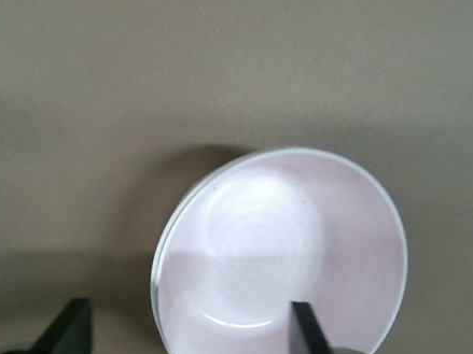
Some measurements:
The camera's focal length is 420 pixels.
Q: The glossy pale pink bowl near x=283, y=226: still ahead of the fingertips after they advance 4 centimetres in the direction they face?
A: yes
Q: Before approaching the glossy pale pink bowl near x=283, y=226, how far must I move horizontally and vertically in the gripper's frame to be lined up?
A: The gripper should go 4.5 centimetres to the right and 3.1 centimetres up.
